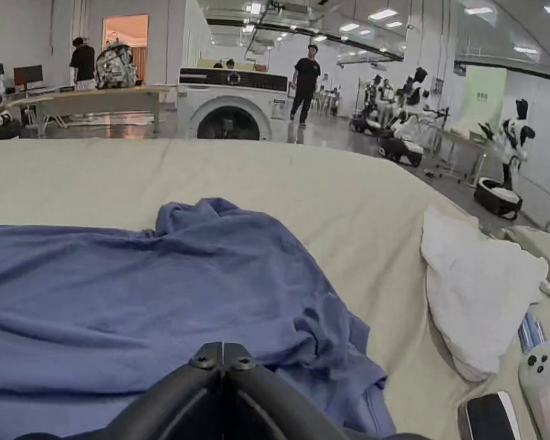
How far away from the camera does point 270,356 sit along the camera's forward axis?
0.215 meters

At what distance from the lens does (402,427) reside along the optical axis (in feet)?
0.583

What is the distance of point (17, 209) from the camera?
0.334m

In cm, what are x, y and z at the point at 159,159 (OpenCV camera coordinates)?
(-29.3, -16.1, 64.0)

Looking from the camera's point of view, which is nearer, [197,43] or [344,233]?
[344,233]

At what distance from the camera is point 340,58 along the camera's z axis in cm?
672.0

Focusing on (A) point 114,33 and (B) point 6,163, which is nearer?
(B) point 6,163

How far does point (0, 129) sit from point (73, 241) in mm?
3902

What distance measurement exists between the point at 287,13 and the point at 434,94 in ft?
14.808

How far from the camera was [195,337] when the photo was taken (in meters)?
0.231

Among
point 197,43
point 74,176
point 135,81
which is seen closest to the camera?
point 74,176

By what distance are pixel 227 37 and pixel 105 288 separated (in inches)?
325.97

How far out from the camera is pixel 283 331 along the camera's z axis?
247mm

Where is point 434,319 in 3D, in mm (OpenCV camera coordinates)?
(201, 117, 286)

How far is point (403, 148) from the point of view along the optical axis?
386.1cm

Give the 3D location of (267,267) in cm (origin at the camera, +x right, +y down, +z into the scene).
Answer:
(-0.8, 5.9, 33.6)

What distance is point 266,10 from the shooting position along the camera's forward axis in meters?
6.230

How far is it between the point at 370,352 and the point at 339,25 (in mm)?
8601

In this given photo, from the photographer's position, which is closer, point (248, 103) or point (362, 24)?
point (248, 103)

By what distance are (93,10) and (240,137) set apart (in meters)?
6.417

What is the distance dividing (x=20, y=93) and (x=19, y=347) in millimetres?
6061

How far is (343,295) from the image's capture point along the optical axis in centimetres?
31.7

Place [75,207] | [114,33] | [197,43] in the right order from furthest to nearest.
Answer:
[197,43] > [114,33] > [75,207]
